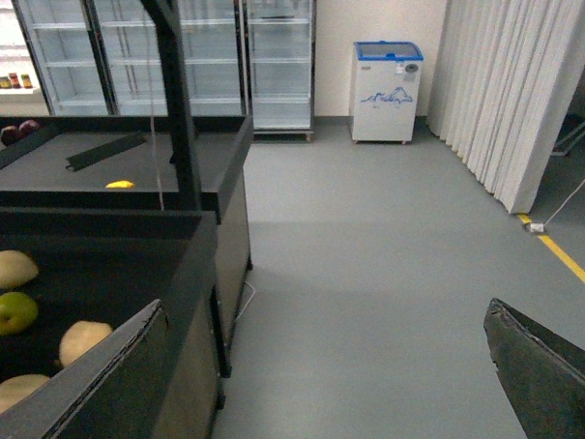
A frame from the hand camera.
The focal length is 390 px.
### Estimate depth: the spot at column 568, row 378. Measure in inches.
About 2.9 in

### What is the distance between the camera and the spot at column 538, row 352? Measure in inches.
About 3.2 in

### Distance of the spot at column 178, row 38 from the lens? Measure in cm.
About 76.5 cm

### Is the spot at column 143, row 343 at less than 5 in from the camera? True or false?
True

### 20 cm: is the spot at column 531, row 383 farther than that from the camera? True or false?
False

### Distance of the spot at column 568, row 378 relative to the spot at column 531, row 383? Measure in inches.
About 0.4 in

